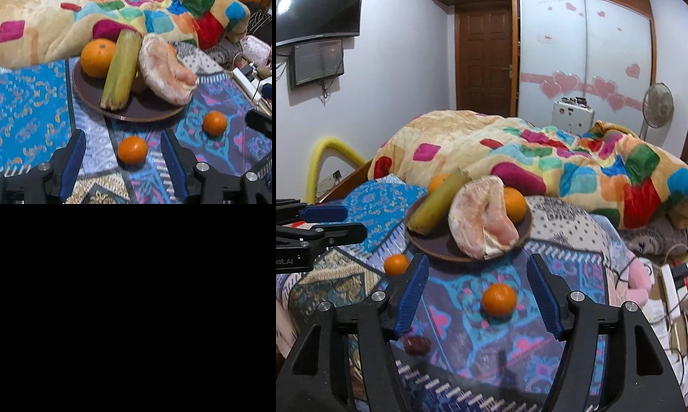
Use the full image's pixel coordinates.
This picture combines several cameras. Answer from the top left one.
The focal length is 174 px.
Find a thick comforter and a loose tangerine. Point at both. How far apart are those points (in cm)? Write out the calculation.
Thick comforter: pixel (95, 19), depth ≈ 46.4 cm
Loose tangerine: pixel (133, 153), depth ≈ 17.3 cm
Difference across the image ≈ 28.1 cm
Depth difference = 46.4 - 17.3 = 29.1 cm
Straight-line distance = √(difference across the image² + depth difference²) = √(28.1² + 29.1²) = 40.5 cm
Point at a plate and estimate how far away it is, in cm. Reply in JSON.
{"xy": [143, 109], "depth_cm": 24.0}
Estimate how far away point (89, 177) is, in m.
0.172
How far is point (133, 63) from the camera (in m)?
0.228
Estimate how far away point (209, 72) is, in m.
0.333
